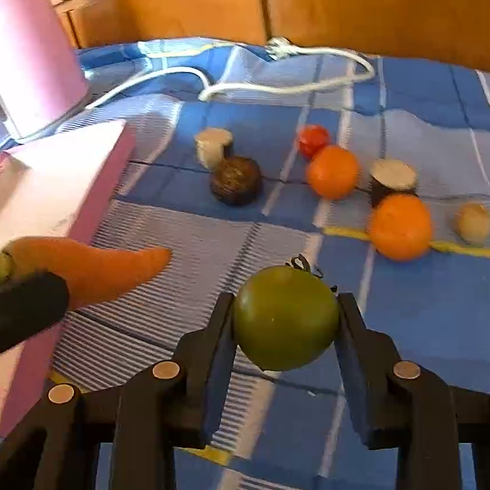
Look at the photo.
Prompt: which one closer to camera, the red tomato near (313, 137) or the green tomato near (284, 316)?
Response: the green tomato

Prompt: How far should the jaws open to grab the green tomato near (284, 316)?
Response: 3.2 centimetres

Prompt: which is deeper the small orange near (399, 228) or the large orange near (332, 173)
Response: the large orange

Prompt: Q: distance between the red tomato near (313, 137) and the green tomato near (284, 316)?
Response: 20.9 centimetres

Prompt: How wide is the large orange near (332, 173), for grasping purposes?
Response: 3.7 centimetres

